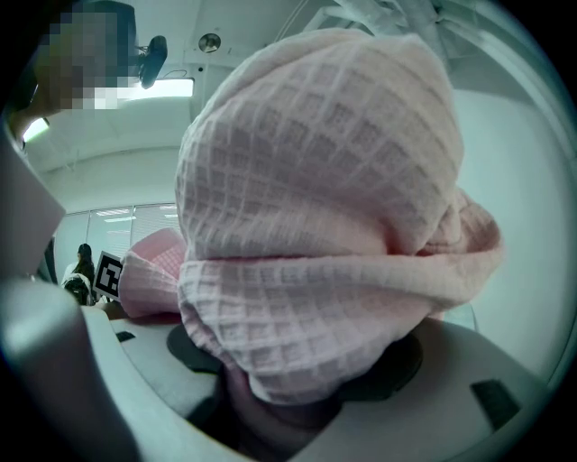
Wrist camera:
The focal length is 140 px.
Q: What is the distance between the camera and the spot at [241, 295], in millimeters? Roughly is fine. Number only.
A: 94
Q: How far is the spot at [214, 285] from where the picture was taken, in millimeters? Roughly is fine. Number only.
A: 94
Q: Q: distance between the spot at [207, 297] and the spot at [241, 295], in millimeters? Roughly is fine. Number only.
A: 26
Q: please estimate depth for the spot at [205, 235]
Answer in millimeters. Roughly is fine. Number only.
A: 96
